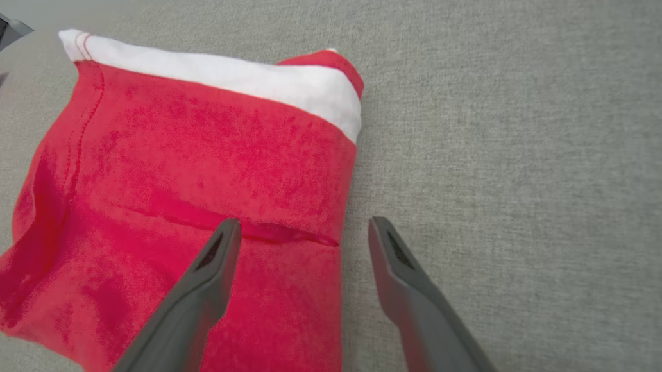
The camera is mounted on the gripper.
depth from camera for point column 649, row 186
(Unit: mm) 122 mm
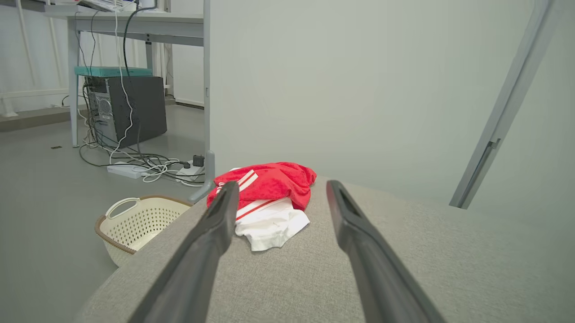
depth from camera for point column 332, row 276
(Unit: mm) 272 mm
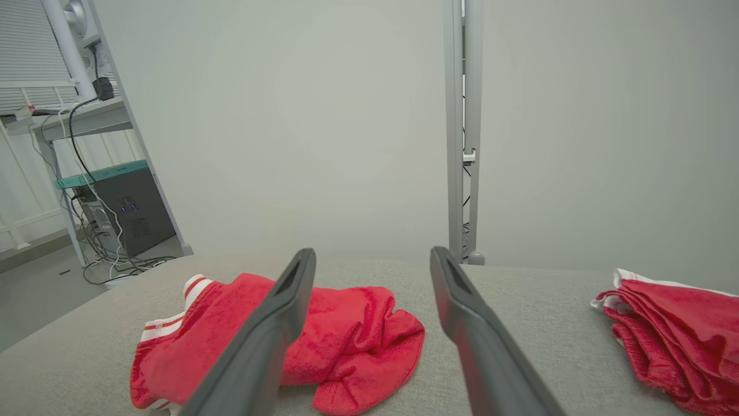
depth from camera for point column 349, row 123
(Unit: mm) 696 mm
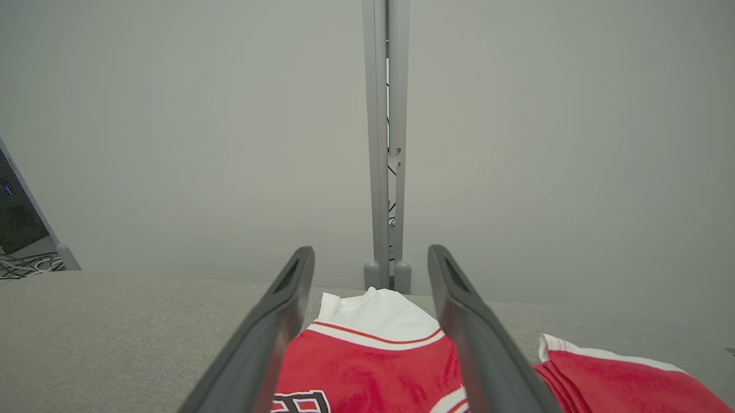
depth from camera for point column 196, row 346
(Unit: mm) 295 mm
